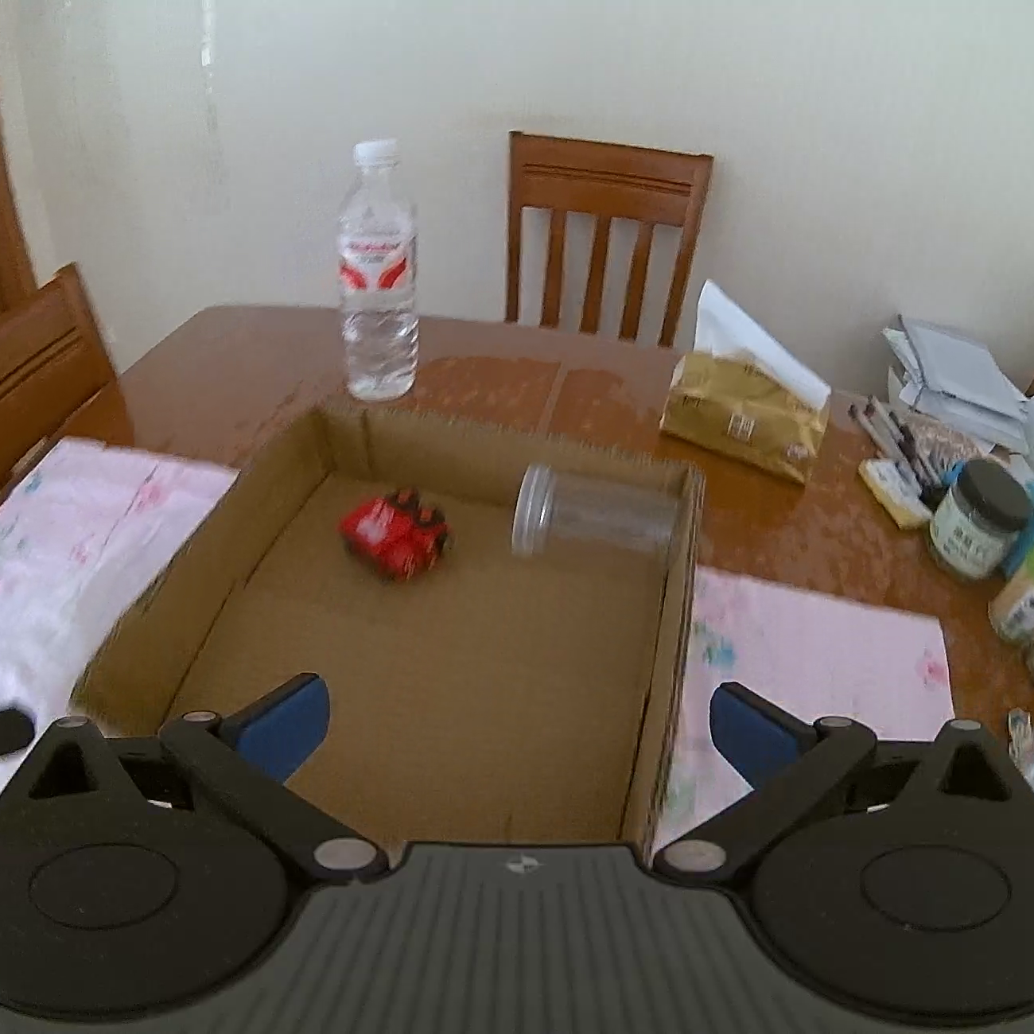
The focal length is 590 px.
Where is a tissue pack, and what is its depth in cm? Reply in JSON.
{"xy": [748, 406], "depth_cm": 42.5}
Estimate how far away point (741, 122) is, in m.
0.848
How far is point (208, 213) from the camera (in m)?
1.162
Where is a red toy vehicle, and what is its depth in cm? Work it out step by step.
Pixel: (398, 541)
Endpoints: (356, 557), (441, 513)
Span in the image = √((441 - 356)² + (557 - 513)²) = 96 px
Real span ≈ 5.6 cm
Distance from the camera = focal length × real span / span in the image = 590 × 5.6 / 96 = 34.4 cm
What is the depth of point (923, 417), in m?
0.521
